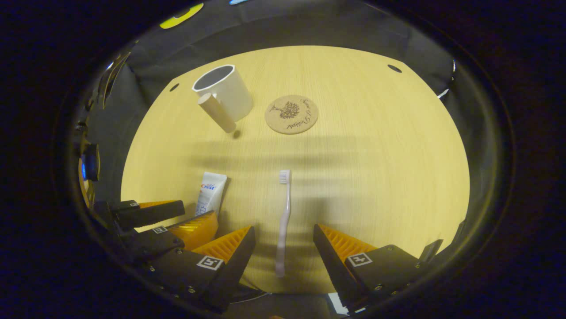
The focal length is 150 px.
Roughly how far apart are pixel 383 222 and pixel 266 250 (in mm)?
154

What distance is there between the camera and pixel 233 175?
7.36 inches

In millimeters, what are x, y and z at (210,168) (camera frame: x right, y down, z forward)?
(-112, 7, 197)

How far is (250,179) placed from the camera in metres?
0.181

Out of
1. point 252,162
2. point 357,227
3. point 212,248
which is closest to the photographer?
point 212,248

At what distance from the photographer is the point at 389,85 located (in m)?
0.210

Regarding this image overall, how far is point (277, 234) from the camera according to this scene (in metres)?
0.152

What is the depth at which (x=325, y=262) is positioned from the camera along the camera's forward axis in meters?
0.091

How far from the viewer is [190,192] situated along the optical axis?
18.8 centimetres

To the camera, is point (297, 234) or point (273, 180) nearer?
point (297, 234)

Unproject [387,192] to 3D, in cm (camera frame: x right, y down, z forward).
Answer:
(13.6, 4.2, 14.6)

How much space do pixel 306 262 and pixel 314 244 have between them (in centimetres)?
3.1

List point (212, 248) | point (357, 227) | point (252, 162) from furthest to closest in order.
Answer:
point (252, 162) > point (357, 227) > point (212, 248)

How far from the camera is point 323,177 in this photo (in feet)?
0.552

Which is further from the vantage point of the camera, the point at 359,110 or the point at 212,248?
the point at 359,110

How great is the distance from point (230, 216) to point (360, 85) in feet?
1.141

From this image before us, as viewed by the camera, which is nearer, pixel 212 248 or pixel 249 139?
pixel 212 248

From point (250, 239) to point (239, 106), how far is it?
20.7 cm

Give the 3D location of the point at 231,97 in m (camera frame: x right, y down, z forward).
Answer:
(-0.075, -0.108, 0.175)

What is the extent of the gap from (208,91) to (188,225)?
18.2cm

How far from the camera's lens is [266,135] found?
20.1 centimetres

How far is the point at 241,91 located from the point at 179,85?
425 millimetres

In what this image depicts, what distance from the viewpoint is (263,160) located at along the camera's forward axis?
0.617 feet
